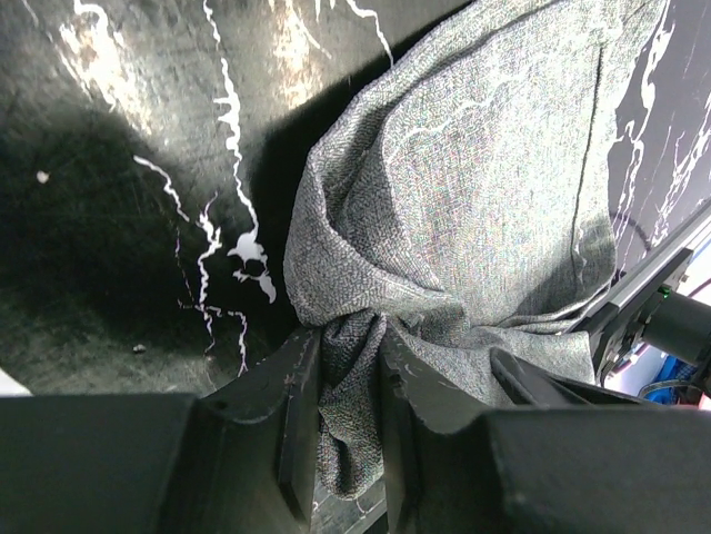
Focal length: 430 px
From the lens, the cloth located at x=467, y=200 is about 179 mm away.
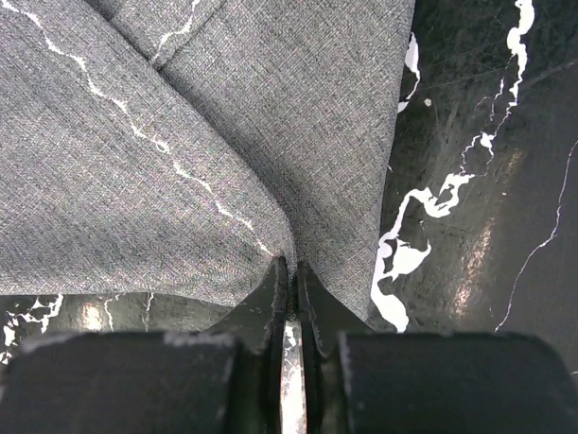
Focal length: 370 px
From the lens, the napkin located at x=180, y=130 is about 149 mm away.
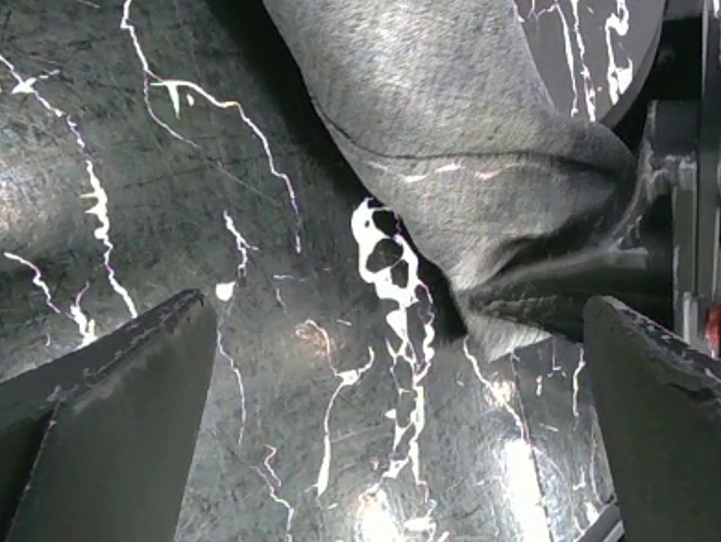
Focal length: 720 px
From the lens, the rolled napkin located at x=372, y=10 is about 185 mm away.
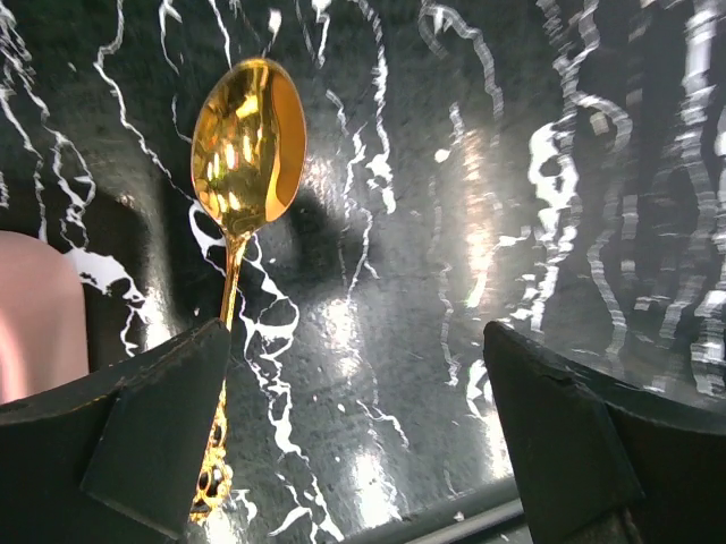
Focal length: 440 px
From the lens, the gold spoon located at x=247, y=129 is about 152 mm away.
